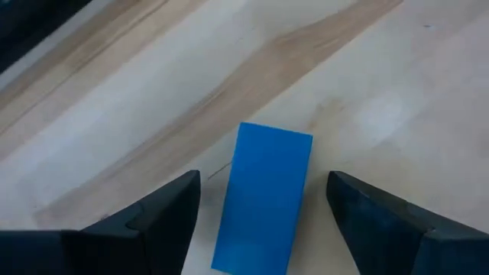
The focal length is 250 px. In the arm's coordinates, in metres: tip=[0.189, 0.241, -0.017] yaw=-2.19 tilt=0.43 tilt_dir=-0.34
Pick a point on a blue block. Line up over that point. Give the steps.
Blue block: at (263, 198)
Spot straight below the gripper: (269, 182)
Error right in the image: about 0.000 m
Error up in the image: about -0.003 m
Image right, in the arm's axes = (cos(yaw), sin(yaw)) = (cos(-2.19), sin(-2.19)) = (-0.580, -0.814)
Image up, in the arm's axes = (-sin(yaw), cos(yaw)) = (0.814, -0.580)
Move = error right * image right + error up * image up = 0.000 * (-0.580, -0.814) + (-0.003) * (0.814, -0.580) = (-0.002, 0.002) m
Goal = tip + move = (0.189, 0.241) + (-0.002, 0.002) = (0.187, 0.243) m
Length of the move = sqrt((-0.002)^2 + 0.002^2) = 0.003 m
Already lined up (within 0.02 m)? 0.003 < 0.02, so yes
